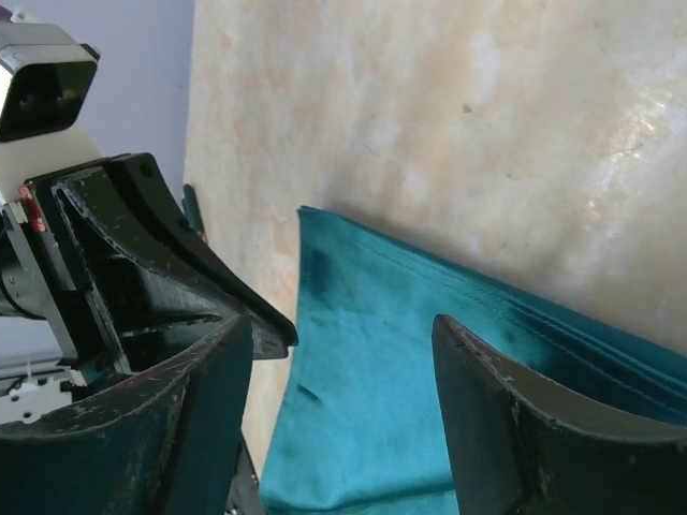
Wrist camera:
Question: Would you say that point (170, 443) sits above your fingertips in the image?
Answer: No.

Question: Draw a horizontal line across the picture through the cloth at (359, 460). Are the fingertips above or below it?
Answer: Above.

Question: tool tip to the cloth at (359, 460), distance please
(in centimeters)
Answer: About 12.7 centimetres.

